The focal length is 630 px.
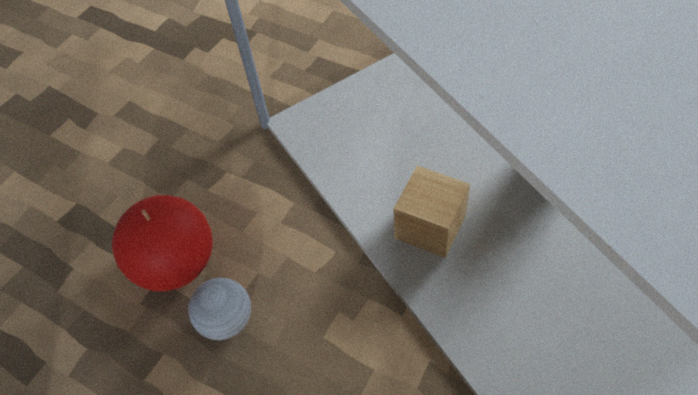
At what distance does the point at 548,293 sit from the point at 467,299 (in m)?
0.06

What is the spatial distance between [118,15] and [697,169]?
60.5 centimetres

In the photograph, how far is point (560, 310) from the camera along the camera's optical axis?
439mm

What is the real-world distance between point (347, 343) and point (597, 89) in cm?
26.8

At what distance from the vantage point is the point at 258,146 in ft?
1.80

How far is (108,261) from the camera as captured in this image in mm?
496

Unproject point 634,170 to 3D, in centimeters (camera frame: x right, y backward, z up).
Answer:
(9.7, -21.6, 0.9)

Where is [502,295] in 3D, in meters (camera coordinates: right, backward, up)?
(0.108, -0.449, -0.069)

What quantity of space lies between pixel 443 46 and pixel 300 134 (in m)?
0.30

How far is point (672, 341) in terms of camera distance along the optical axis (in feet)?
1.38

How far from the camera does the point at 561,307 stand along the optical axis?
1.444 feet

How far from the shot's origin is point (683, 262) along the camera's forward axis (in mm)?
195

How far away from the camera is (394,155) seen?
0.53m

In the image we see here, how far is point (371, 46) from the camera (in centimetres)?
61.0

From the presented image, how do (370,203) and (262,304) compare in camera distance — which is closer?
(262,304)

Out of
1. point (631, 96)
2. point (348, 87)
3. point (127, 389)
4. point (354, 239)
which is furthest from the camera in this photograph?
point (348, 87)

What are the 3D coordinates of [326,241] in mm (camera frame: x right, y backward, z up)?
(-18, -491, -34)

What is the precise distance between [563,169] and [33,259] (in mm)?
435

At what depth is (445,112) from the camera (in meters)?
0.55

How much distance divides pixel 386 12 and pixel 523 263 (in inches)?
10.02

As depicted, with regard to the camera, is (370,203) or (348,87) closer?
(370,203)

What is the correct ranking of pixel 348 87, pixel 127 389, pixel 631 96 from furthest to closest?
pixel 348 87
pixel 127 389
pixel 631 96
